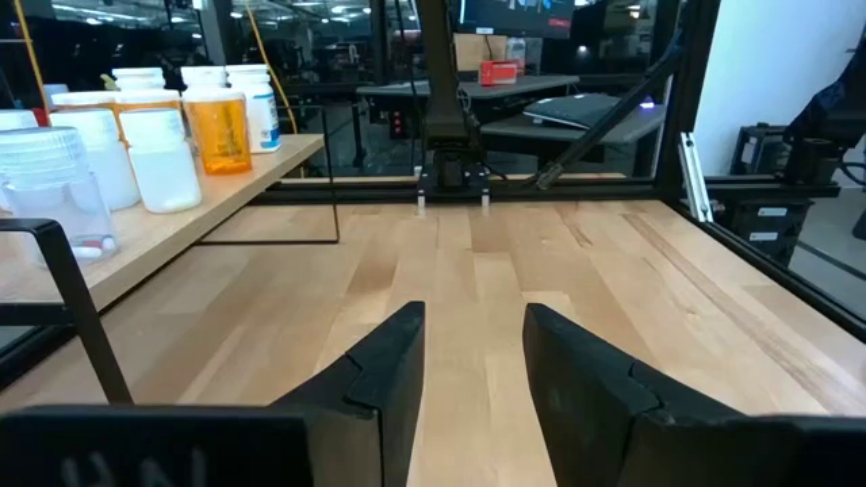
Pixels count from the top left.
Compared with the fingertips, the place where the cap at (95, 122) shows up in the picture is higher.
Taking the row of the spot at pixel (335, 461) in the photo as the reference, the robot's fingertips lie above it.
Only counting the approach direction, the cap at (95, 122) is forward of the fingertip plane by 179 mm.
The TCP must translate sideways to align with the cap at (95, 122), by 220 mm to the left.
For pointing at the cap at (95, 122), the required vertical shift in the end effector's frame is up.
